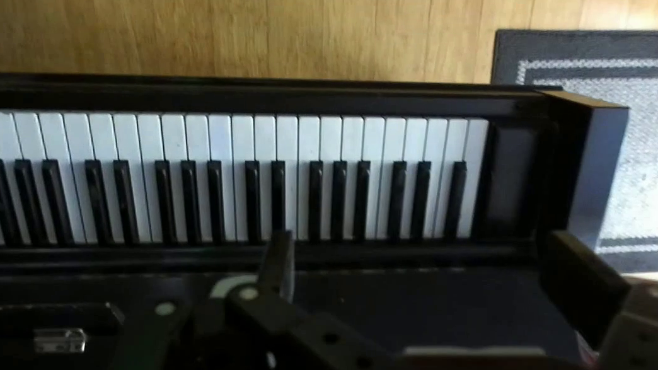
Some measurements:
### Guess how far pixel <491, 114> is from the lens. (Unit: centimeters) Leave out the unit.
51.5

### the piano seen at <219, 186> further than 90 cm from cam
No

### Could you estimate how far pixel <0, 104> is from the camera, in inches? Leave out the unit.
18.6

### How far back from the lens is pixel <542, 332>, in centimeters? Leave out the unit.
46.5

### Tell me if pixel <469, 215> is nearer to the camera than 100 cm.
Yes

